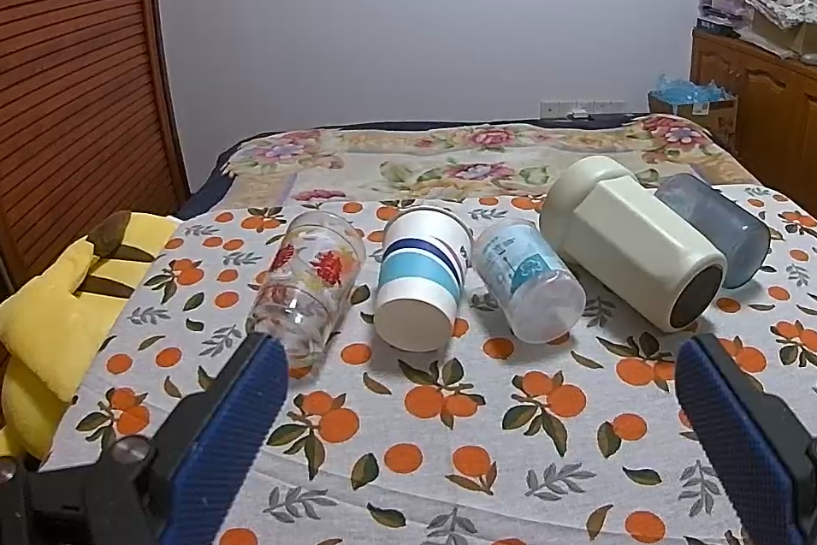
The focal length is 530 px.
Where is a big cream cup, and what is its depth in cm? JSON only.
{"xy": [630, 256], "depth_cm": 34.7}
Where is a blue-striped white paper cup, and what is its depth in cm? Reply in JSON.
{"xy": [422, 277], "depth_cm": 32.8}
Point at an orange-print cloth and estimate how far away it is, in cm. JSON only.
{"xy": [471, 491], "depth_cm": 24.0}
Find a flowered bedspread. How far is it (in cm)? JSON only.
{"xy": [471, 149], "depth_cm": 143.0}
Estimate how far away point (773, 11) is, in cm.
166.9
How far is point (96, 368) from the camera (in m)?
0.285
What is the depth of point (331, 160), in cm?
129.8
